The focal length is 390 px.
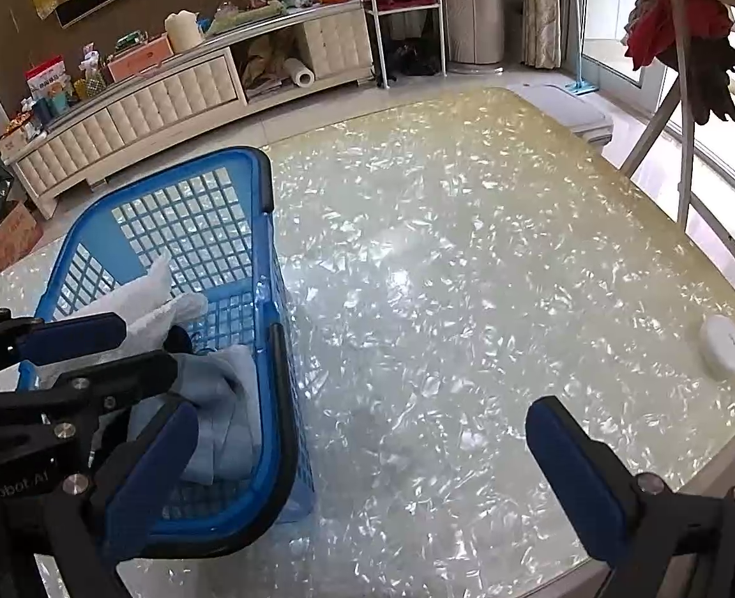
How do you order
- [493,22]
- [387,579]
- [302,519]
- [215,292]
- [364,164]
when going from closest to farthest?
1. [387,579]
2. [302,519]
3. [215,292]
4. [364,164]
5. [493,22]

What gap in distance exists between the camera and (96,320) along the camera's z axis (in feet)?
0.497

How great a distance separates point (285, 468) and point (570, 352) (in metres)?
0.239

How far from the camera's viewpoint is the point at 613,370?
26.0 centimetres

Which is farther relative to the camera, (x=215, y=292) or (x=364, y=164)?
(x=364, y=164)

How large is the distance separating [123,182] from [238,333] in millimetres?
1504

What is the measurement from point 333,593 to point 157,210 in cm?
30.8

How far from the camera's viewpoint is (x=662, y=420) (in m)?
0.227

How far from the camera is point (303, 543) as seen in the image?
220 millimetres

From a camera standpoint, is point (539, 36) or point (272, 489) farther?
point (539, 36)

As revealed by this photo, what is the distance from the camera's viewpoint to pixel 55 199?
1415mm

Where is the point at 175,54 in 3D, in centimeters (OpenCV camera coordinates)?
(-73.0, -92.4, 115.0)

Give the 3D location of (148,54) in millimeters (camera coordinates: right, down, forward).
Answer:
(-824, -911, 1092)

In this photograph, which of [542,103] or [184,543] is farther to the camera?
[542,103]

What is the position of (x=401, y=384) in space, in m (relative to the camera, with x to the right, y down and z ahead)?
(0.024, 0.062, 0.277)

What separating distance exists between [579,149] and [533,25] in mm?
1519

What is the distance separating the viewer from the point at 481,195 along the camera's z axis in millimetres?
393

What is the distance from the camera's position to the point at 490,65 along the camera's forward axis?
1557 millimetres

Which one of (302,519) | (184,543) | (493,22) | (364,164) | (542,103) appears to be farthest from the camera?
(493,22)

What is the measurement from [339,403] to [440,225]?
0.646ft

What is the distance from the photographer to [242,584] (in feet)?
0.667

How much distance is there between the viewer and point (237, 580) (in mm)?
206

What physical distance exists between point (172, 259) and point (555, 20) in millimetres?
1945
